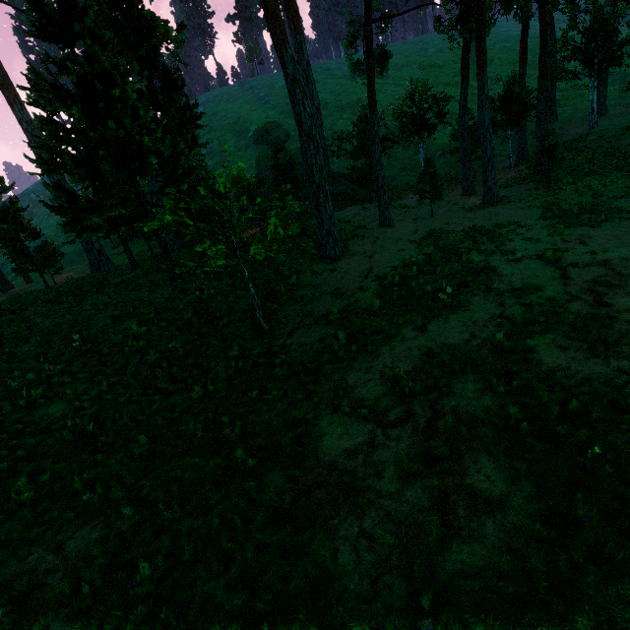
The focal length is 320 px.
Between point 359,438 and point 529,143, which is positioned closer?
point 359,438

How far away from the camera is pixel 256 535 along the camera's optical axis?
15.7 feet

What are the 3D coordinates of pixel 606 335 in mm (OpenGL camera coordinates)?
(6149, -425, -6637)

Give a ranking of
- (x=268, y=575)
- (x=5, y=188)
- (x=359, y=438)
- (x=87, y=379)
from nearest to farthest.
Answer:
(x=268, y=575) < (x=359, y=438) < (x=87, y=379) < (x=5, y=188)

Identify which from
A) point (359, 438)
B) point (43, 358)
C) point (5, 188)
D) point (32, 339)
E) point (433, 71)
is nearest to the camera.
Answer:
point (359, 438)

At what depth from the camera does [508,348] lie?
23.2 ft

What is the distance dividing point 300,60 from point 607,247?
28632mm

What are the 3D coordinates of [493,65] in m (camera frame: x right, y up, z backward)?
(32.37, 45.20, -57.06)

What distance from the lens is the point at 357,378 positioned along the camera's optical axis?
8031mm

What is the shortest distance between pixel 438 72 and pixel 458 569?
76657 millimetres

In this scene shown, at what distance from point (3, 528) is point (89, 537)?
7.75 ft

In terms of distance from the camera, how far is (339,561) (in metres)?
4.17

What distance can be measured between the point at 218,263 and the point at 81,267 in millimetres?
36004

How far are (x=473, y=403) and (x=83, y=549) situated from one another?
7.36m

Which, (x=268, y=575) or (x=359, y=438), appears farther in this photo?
(x=359, y=438)

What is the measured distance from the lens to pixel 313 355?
937cm

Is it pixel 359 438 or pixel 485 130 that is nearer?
pixel 359 438

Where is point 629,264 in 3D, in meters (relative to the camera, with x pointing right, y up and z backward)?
(9.16, 1.48, -9.17)

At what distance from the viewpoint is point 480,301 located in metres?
9.74

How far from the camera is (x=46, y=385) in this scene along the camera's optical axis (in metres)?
10.2

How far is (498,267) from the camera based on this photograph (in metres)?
11.7

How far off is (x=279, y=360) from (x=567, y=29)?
36.4 meters

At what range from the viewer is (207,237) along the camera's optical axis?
3048 centimetres
